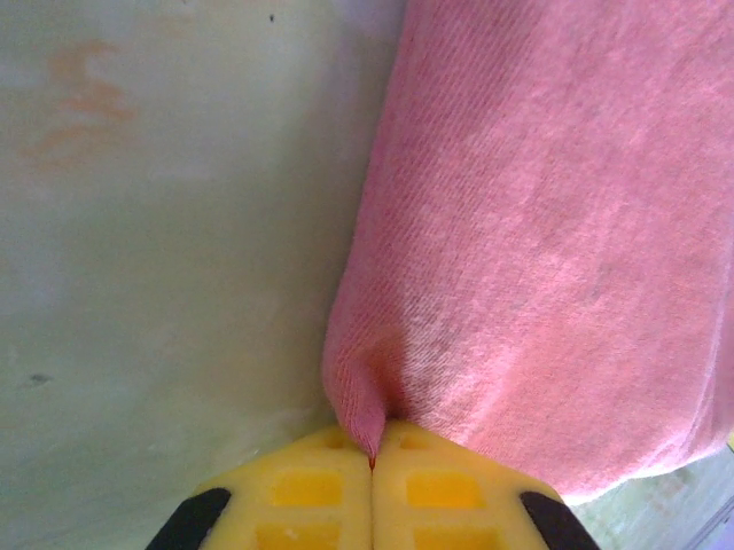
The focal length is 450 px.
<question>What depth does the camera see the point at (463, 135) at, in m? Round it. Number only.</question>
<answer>0.07</answer>
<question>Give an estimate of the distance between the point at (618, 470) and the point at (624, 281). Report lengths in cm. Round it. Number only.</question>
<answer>6</answer>
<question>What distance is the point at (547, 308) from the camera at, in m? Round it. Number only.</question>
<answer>0.10</answer>
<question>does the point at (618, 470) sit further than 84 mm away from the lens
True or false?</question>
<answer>True</answer>
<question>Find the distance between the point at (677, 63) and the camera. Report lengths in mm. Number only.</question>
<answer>88</answer>
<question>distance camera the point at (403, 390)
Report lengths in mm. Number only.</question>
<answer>85</answer>
